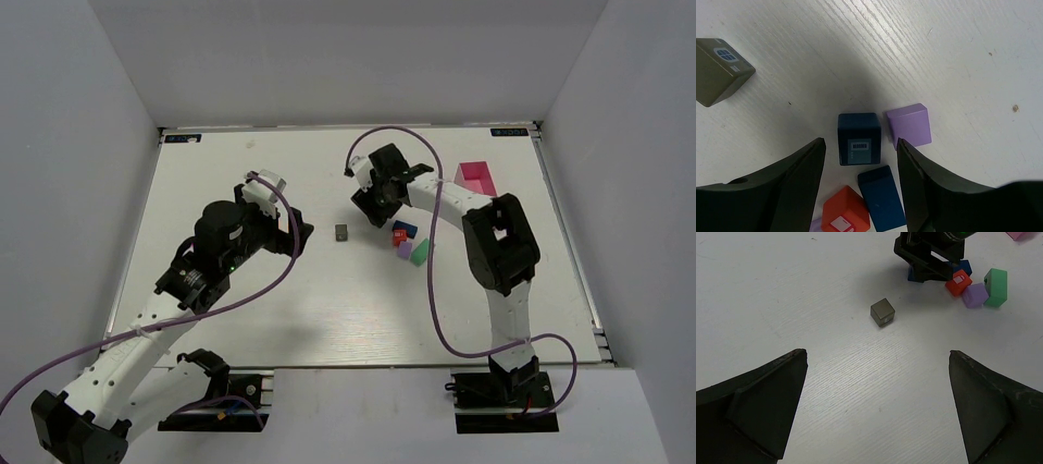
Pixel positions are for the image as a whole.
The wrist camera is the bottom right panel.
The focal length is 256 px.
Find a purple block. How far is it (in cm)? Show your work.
Position in the image: (975, 295)
Endpoints: (963, 300), (986, 291)
Apparent size = sqrt((986 - 963)**2 + (300 - 291)**2) = 25 px
Real size ~ 4.0 cm
Depth = focal length * real size / apparent size = 256 * 4.0 / 25 = 41.0 cm
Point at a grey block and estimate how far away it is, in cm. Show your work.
Position in the image: (883, 312)
Endpoints: (875, 303), (888, 321)
Apparent size = sqrt((888 - 875)**2 + (321 - 303)**2) = 22 px
Real size ~ 3.7 cm
Depth = focal length * real size / apparent size = 256 * 3.7 / 22 = 43.1 cm
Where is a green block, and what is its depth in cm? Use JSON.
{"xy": [996, 287], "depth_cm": 43.3}
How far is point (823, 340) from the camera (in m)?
0.40
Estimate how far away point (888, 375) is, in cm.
39.0
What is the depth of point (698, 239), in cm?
45.5
